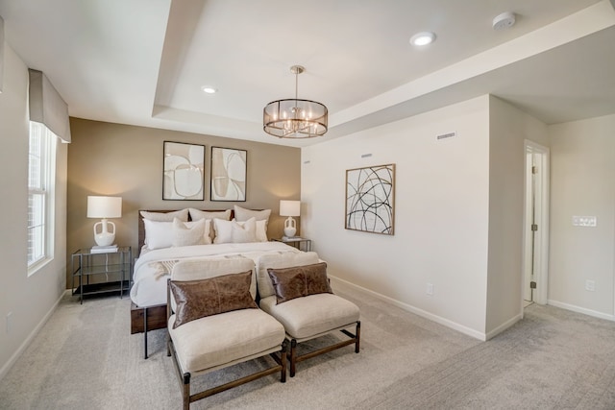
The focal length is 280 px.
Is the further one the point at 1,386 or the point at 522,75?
the point at 522,75

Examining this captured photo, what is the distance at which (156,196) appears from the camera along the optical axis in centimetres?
447

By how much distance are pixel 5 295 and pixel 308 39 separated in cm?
308

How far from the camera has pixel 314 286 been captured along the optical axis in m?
2.71

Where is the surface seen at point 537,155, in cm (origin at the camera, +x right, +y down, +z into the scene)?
(315, -68, 387)

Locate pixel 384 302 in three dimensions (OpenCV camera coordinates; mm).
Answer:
(1062, 1346, 3881)

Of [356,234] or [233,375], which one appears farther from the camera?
[356,234]

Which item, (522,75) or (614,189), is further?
(614,189)

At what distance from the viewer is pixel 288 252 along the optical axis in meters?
3.64

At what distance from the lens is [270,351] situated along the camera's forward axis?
6.80 feet

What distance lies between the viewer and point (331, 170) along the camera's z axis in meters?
5.02

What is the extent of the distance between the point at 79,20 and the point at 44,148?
2119mm

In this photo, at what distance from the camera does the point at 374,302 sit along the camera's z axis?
152 inches

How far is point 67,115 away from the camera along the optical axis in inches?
136

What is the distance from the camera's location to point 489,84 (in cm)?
262

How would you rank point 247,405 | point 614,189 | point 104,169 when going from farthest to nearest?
point 104,169, point 614,189, point 247,405

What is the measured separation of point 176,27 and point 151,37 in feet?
0.73

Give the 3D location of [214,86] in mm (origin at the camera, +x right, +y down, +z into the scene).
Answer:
(-1066, -1358, 3248)

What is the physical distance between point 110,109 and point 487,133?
4.41 meters

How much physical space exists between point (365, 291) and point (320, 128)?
2.65 m

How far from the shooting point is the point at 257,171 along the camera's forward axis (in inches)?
210

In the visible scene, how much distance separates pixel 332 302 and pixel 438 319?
1565 mm

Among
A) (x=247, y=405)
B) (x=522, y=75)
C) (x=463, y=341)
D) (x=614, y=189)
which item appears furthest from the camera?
(x=614, y=189)
